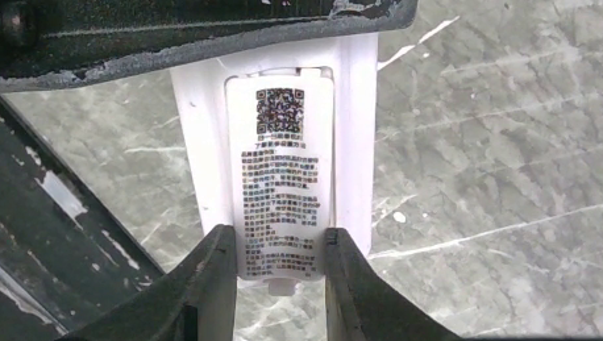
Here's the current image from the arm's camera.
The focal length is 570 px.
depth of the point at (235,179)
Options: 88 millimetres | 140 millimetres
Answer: 140 millimetres
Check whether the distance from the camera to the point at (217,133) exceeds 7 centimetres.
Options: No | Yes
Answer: Yes
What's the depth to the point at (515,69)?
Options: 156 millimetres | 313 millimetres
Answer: 313 millimetres
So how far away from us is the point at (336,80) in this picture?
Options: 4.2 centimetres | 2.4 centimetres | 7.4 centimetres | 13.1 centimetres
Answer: 13.1 centimetres
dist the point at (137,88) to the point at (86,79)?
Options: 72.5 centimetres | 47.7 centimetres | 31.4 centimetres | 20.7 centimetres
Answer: 20.7 centimetres
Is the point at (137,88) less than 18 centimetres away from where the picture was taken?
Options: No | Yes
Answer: No
